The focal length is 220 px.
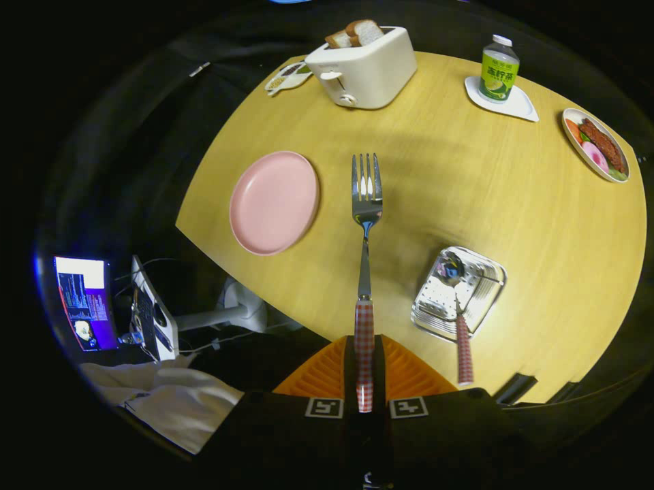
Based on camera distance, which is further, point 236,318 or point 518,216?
point 236,318

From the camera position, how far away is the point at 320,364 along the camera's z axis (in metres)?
0.10

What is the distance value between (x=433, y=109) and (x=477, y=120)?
8.4 centimetres

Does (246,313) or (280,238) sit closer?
(280,238)

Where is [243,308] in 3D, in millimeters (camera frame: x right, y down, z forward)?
(-635, 523, 1518)

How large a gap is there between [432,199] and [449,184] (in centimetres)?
3.8

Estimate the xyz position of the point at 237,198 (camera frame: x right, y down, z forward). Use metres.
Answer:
(-0.188, -0.110, 0.428)

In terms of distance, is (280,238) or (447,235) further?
(280,238)

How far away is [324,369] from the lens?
9.6 cm

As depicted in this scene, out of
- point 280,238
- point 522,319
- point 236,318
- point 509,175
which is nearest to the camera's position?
point 522,319

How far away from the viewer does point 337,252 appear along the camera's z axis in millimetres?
349

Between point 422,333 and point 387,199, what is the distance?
9.31 inches

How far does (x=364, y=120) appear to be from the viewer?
14.07 inches

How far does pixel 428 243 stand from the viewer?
11.32 inches

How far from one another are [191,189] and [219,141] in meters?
0.18

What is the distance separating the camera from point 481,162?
26.2cm

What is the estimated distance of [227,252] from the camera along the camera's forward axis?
0.46 meters

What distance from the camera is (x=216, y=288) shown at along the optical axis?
5.443 ft

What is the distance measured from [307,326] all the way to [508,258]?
344 mm

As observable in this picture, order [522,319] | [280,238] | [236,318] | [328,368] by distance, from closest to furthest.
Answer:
[328,368] < [522,319] < [280,238] < [236,318]

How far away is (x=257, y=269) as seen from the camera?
0.42 meters

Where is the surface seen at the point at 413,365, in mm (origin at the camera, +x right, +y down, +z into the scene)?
(41, 71, 92)
